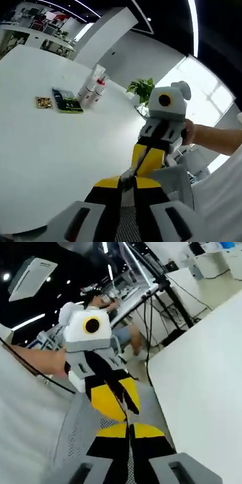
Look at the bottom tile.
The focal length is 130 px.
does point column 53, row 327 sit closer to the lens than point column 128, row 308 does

No.

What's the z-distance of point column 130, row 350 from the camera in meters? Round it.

2.0 m.

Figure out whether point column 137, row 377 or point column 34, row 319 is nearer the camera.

Point column 137, row 377.

